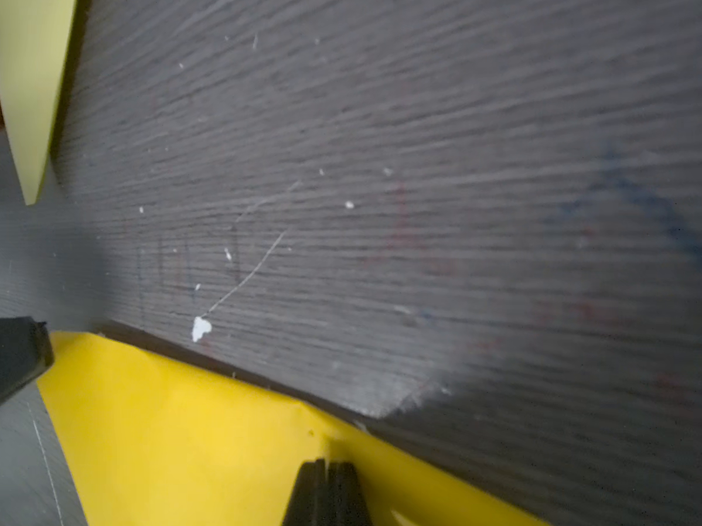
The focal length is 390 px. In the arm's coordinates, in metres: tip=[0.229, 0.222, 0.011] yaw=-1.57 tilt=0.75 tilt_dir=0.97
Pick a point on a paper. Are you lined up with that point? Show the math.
Paper: pixel (190, 451)
Spot straight below the gripper: (338, 481)
Error right in the image ≈ -0.058 m
Error up in the image ≈ -0.011 m (as if seen from straight overhead; perspective puts the point's pixel above the landing spot)
Image right, in the arm's axes = (cos(yaw), sin(yaw)) = (cos(-1.57), sin(-1.57)) = (0.001, -1.000)
Image up, in the arm's axes = (-sin(yaw), cos(yaw)) = (1.000, 0.001)
Move = error right × image right + error up × image up = -0.058 × (0.001, -1.000) + (-0.011) × (1.000, 0.001) = (-0.011, 0.058) m
New position = tip + move = (0.229, 0.222) + (-0.011, 0.058) = (0.218, 0.280) m
Distance to move = √((-0.011)² + 0.058²) = 0.059 m
Lined up (within 0.02 m)? 0.059 ≥ 0.02, so no
